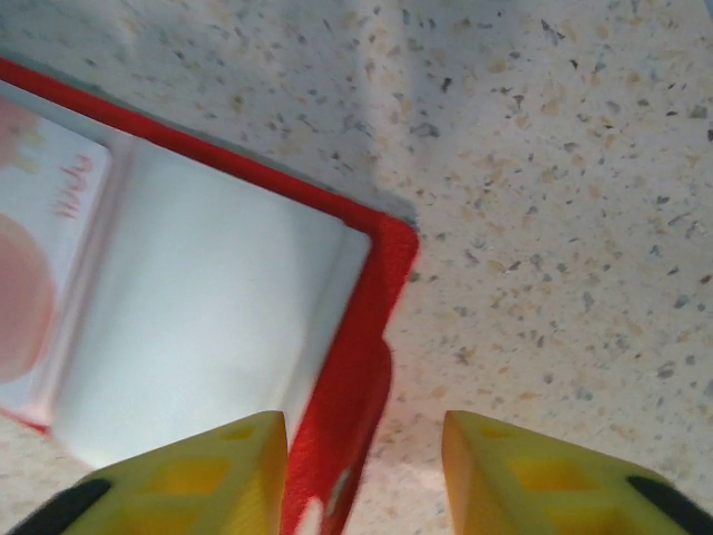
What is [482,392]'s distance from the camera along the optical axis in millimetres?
110

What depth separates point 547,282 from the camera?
0.105m

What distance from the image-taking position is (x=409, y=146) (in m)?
0.111

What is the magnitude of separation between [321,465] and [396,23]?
117 mm

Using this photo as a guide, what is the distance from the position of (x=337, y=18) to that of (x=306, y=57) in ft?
0.041

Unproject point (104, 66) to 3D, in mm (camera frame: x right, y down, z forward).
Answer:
(-77, -62, 130)

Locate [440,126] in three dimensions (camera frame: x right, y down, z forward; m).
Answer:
(0.021, -0.036, 0.109)

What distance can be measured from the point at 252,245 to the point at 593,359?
0.089 m

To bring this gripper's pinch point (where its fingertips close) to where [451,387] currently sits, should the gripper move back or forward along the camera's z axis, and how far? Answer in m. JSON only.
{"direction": "forward", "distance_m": 0.019}

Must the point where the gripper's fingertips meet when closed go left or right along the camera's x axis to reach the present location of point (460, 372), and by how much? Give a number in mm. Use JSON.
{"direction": "right", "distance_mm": 25}

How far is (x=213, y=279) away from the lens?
0.117m

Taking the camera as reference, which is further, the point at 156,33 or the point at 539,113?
the point at 156,33

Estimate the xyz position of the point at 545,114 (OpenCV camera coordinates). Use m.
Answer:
(0.044, -0.037, 0.103)

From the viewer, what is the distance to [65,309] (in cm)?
12.6

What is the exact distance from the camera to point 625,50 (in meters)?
0.098

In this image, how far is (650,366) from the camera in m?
0.101

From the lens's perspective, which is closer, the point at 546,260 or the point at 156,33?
the point at 546,260

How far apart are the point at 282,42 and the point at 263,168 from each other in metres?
0.034

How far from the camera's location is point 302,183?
117 millimetres

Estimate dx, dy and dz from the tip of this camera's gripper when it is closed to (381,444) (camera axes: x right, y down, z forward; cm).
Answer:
(0.5, 1.1, 2.4)

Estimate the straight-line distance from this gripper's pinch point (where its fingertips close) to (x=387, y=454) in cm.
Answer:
2.8

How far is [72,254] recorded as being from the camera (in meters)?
0.125

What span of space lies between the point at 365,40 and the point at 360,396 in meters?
0.093

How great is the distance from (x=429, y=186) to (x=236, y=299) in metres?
0.058
